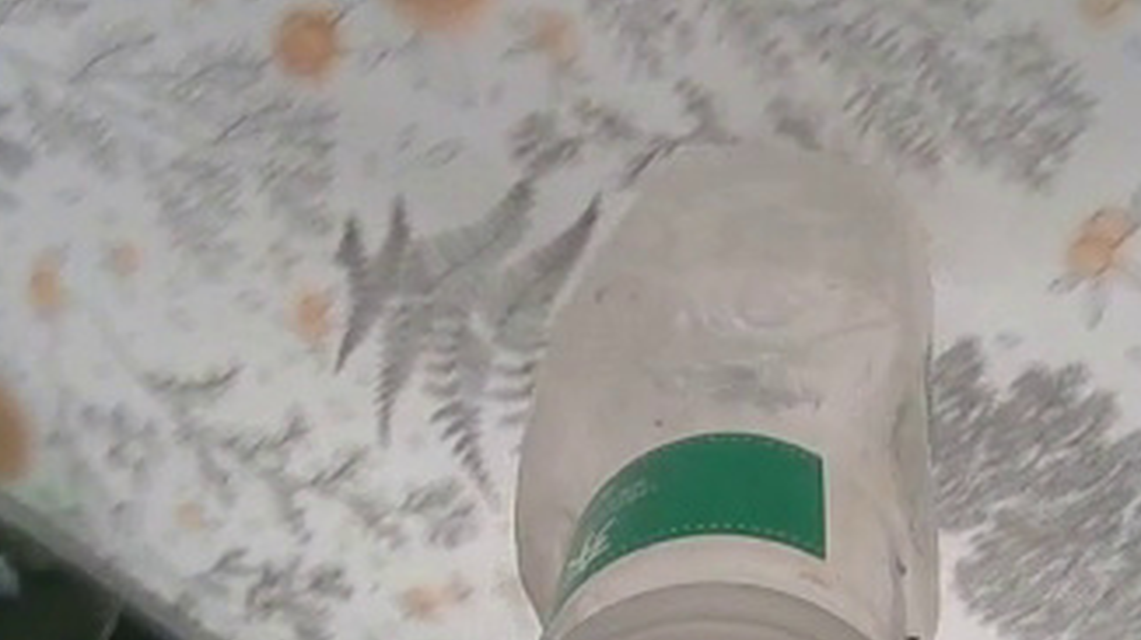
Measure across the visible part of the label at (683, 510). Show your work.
True size ≈ 2.8 cm
Opposite edges: (576, 530), (823, 484)
Size in the image = √((823 − 576)² + (530 − 484)²) = 251 px
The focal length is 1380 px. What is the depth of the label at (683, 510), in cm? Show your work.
Distance from the camera = focal length × true size / size in the image = 1380 × 2.8 / 251 = 15.4 cm
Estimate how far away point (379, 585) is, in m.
0.450
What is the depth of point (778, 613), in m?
0.124
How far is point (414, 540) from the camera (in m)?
0.439
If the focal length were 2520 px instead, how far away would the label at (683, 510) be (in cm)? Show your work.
Distance from the camera = focal length × true size / size in the image = 2520 × 2.8 / 251 = 28.1 cm
